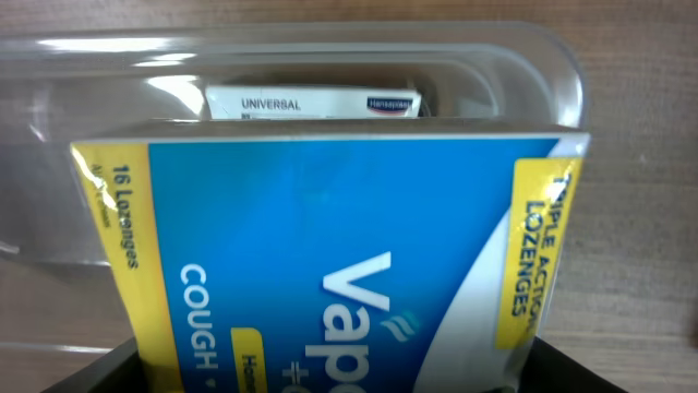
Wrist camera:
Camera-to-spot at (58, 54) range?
The spot at (58, 54) has a depth from the camera of 18.0 cm.
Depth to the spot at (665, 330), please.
Seen from the camera, the spot at (665, 330) lies at a depth of 20.8 cm.
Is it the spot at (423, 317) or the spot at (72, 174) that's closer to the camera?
In the depth comparison of the spot at (423, 317) and the spot at (72, 174), the closer one is the spot at (423, 317).
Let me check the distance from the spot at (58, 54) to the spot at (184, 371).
A string stretched from the spot at (58, 54) to the spot at (184, 371) would measure 19.6 cm.
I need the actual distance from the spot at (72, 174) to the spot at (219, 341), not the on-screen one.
The spot at (72, 174) and the spot at (219, 341) are 20.0 cm apart.
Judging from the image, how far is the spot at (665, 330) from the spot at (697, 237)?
Taking depth into account, the spot at (665, 330) and the spot at (697, 237) are 6.2 cm apart.
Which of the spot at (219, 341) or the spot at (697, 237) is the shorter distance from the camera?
Of the spot at (219, 341) and the spot at (697, 237), the camera is closer to the spot at (219, 341).
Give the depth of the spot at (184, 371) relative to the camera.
The spot at (184, 371) sits 6.5 cm from the camera.
